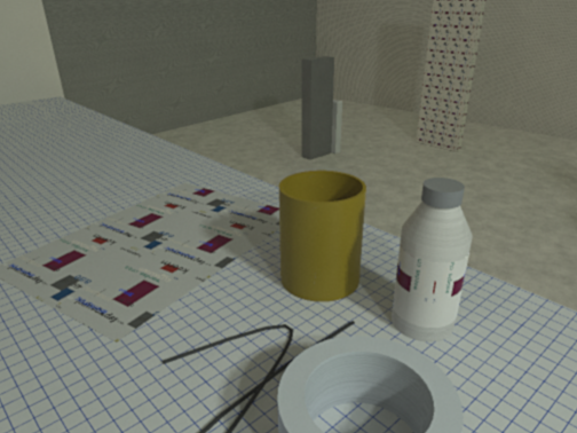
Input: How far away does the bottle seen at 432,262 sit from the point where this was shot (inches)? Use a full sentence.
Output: The bottle seen at 432,262 sits 13.8 inches from the camera.
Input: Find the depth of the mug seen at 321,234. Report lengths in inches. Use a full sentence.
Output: From the lens, the mug seen at 321,234 is about 15.9 inches away.
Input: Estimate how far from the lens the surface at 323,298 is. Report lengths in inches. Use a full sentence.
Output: In camera coordinates, the surface at 323,298 has a depth of 17.0 inches.
